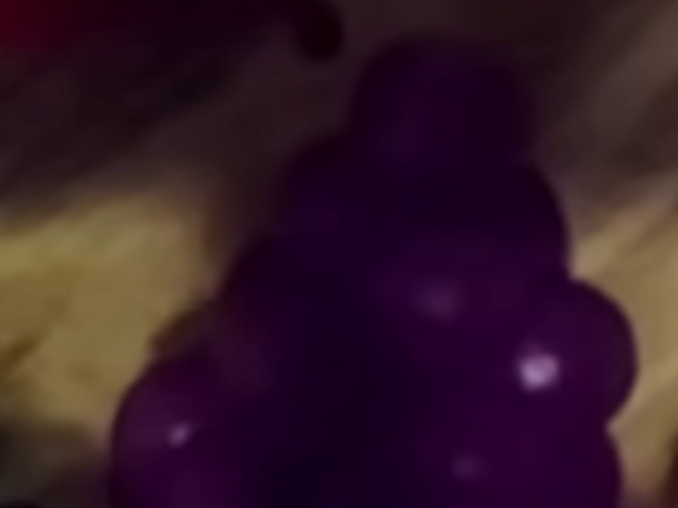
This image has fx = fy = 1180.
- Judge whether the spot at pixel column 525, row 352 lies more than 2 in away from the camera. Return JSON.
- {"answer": true}
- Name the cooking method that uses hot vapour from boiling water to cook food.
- steaming
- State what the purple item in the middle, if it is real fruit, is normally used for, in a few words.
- eating
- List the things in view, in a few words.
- purple grape-like bunch, blurry tan-brown surface, dark red patch
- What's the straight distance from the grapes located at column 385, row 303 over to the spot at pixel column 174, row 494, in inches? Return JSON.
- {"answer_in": 1.2}
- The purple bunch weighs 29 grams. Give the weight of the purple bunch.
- 29 grams
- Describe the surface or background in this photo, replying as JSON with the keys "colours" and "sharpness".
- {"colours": ["tan", "brown"], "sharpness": "blurry"}
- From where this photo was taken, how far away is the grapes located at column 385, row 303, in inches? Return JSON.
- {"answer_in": 4.5}
